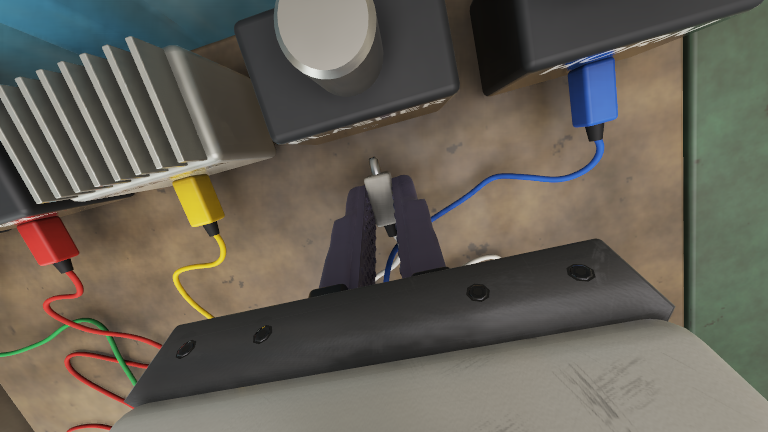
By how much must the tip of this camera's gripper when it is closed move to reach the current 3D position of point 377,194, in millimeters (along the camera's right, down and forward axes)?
(-3, 0, -9)

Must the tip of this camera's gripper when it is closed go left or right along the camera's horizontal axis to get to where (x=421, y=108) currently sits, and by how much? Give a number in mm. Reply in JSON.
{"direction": "right", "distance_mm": 18}

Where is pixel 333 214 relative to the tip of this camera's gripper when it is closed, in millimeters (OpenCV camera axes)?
(-34, 10, 34)

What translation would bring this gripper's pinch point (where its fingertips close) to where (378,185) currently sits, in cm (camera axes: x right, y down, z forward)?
(-0.2, -0.5, -1.0)

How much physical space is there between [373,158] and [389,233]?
0.042 m

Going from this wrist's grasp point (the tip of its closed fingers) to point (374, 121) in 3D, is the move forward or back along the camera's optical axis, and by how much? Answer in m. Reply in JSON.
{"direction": "back", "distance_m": 0.025}

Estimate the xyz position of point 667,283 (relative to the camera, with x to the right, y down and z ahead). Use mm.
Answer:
(192, 46, 184)

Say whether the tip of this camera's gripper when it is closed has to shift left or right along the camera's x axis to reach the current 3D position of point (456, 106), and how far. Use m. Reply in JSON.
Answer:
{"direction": "right", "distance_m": 0.044}

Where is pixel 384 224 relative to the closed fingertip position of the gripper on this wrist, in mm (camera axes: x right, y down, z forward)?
(1, 16, -5)

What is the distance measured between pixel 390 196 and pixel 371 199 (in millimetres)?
10

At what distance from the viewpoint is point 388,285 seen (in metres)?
0.066

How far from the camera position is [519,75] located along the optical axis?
0.113 m

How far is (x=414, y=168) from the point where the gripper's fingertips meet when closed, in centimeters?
3.6

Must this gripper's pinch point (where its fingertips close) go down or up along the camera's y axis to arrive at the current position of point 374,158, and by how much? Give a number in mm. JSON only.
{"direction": "up", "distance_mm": 19}

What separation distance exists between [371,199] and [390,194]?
10 mm

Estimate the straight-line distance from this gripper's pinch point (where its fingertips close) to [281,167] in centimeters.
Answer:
7.7

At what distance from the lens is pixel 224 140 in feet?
0.415

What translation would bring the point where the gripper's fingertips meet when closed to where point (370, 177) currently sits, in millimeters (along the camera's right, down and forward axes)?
(-7, -9, -10)

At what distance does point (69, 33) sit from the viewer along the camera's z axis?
169 mm

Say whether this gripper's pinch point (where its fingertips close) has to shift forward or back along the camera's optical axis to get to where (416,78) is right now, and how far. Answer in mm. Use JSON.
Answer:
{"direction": "back", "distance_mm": 45}
